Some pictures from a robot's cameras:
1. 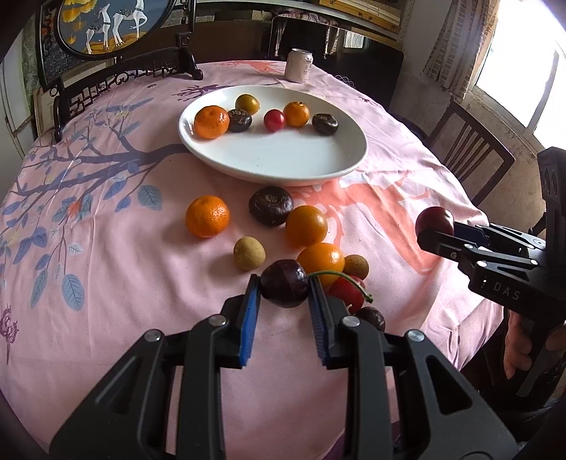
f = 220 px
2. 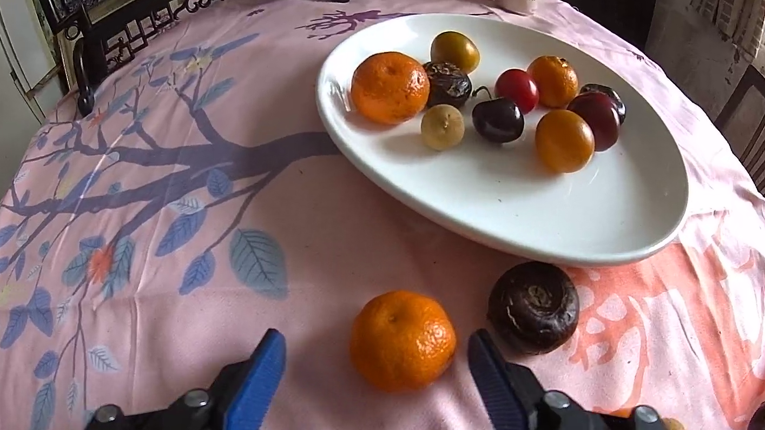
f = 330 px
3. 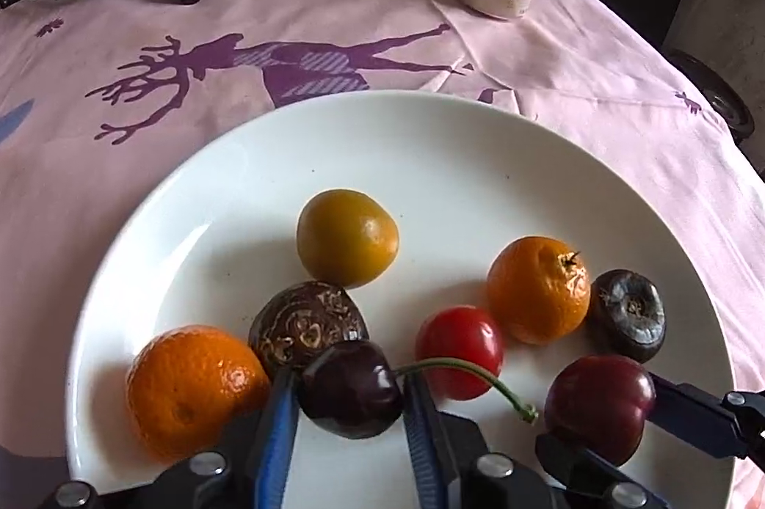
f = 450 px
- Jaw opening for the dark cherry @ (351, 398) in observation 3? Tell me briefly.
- Close to 25mm.
